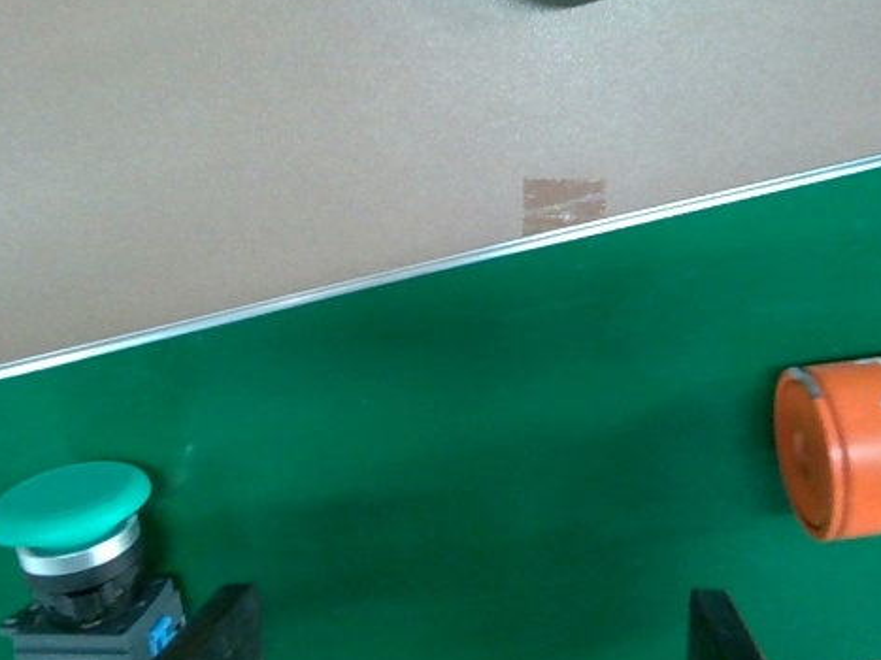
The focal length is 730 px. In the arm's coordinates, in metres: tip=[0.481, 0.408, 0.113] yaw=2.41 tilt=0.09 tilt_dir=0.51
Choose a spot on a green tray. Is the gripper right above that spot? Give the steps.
Green tray: pixel (476, 470)
Going straight down, the gripper lands at: (494, 517)
Gap right in the picture ≈ -0.005 m
Gap up in the picture ≈ 0.014 m
Picture right, in the arm's axes = (cos(yaw), sin(yaw)) = (cos(2.41), sin(2.41)) = (-0.744, 0.668)
Picture up, in the arm's axes = (-sin(yaw), cos(yaw)) = (-0.668, -0.744)
Move = gap right · picture right + gap up · picture up = -0.005 · (-0.744, 0.668) + 0.014 · (-0.668, -0.744) = (-0.006, -0.014) m
Target = tip + move = (0.481, 0.408) + (-0.006, -0.014) = (0.475, 0.394) m
Length of the move = √((-0.006)² + (-0.014)²) = 0.015 m
Lined up (within 0.02 m)? 0.015 < 0.02, so yes
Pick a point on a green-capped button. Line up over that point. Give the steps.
Green-capped button: pixel (68, 508)
Going straight down, the gripper lands at: (494, 517)
Gap right in the picture ≈ -0.110 m
Gap up in the picture ≈ 0.013 m
Picture right, in the arm's axes = (cos(yaw), sin(yaw)) = (cos(2.41), sin(2.41)) = (-0.744, 0.668)
Picture up, in the arm's axes = (-sin(yaw), cos(yaw)) = (-0.668, -0.744)
Move = gap right · picture right + gap up · picture up = -0.110 · (-0.744, 0.668) + 0.013 · (-0.668, -0.744) = (0.073, -0.083) m
Target = tip + move = (0.481, 0.408) + (0.073, -0.083) = (0.554, 0.325) m
Length of the move = √(0.073² + (-0.083)²) = 0.111 m
Lined up already (within 0.02 m)? 0.111 ≥ 0.02, so no
